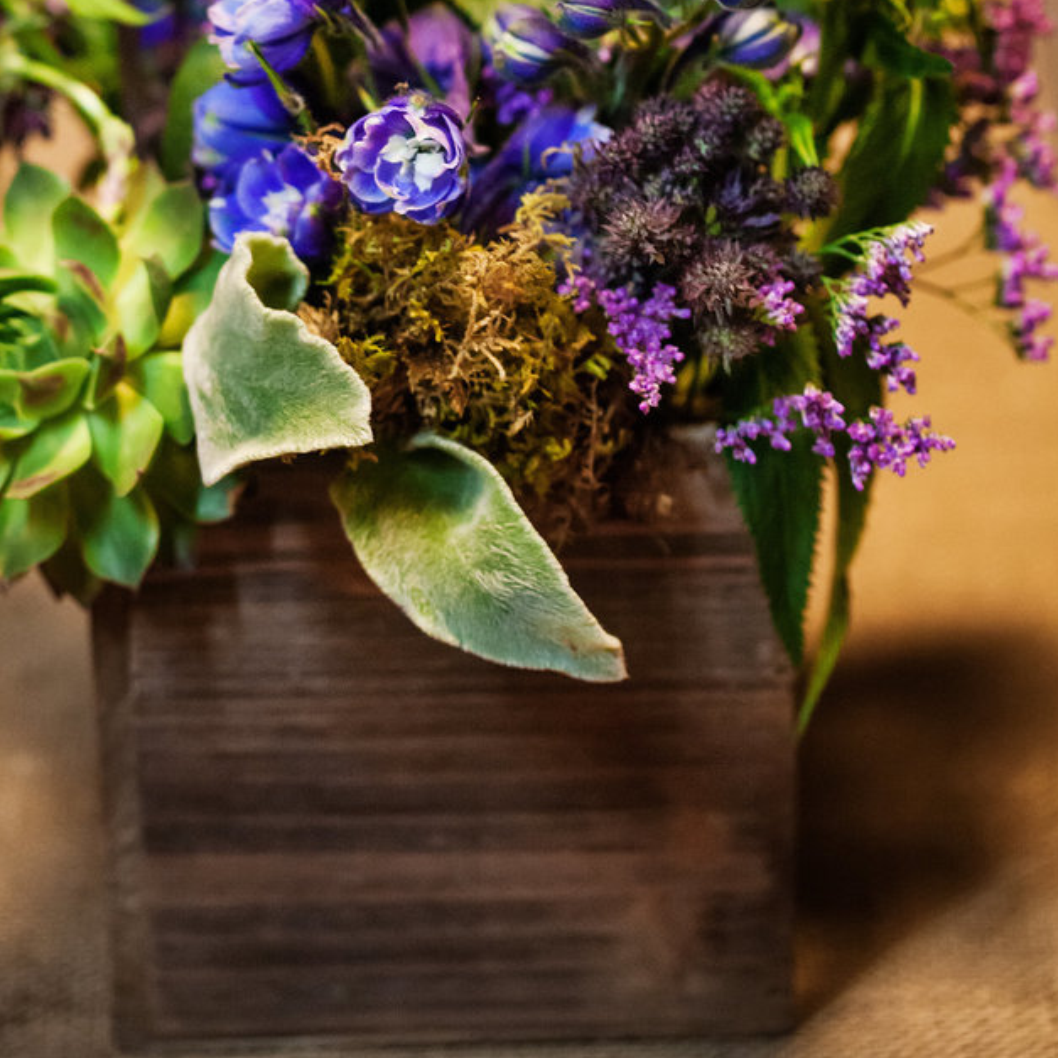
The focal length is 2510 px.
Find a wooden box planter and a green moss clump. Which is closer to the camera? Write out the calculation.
Wooden box planter: pixel (448, 797), depth ≈ 48.2 cm
Green moss clump: pixel (483, 351), depth ≈ 43.5 cm
Depths: 43.5 < 48.2
Closer: green moss clump
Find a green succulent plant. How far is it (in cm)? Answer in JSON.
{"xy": [59, 383], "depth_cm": 46.3}
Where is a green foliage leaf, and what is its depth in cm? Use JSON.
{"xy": [778, 485], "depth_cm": 45.2}
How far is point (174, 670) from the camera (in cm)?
47.8
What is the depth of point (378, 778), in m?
0.482
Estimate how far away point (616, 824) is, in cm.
48.2
